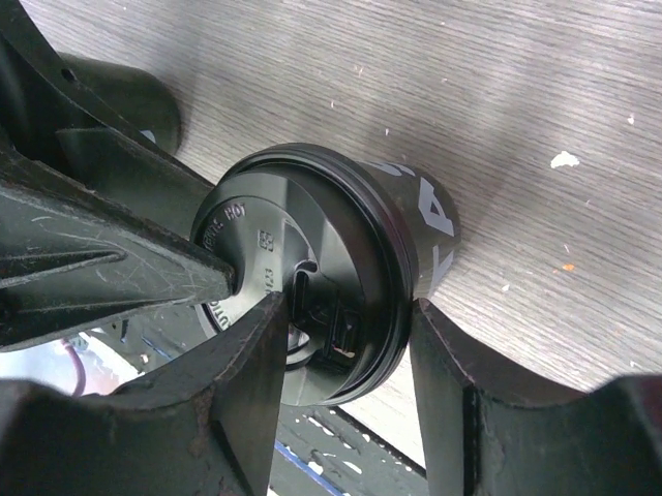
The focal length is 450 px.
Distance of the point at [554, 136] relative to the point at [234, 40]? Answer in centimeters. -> 18.3 centimeters
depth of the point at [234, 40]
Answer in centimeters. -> 26.0 centimeters
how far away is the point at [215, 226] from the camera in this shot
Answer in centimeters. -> 15.7 centimeters
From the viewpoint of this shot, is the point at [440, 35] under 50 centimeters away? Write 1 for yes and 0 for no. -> 1
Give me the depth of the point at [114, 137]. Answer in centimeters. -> 16.6 centimeters
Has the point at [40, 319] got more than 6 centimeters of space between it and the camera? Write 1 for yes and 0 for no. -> 1
